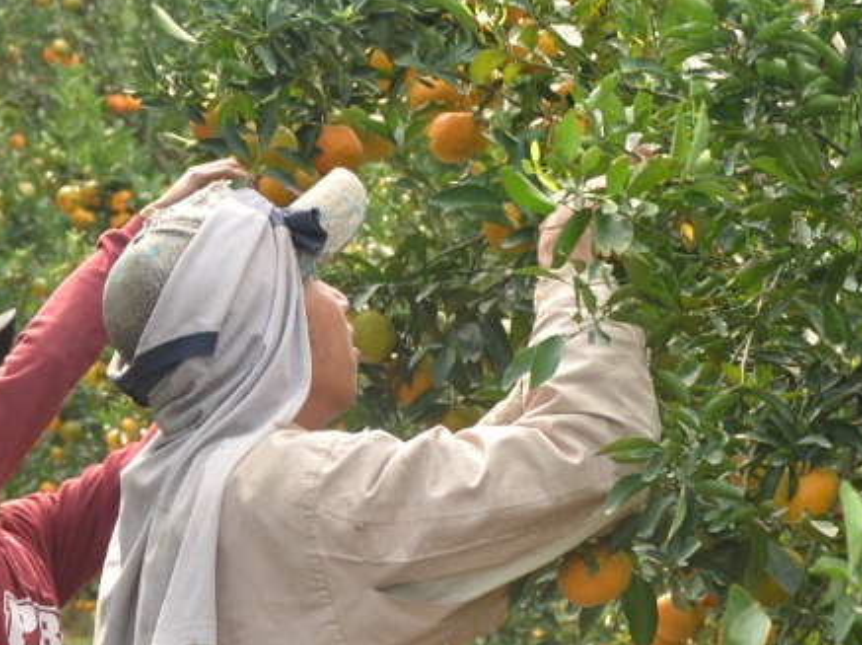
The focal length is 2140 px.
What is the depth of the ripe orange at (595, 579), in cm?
247.1
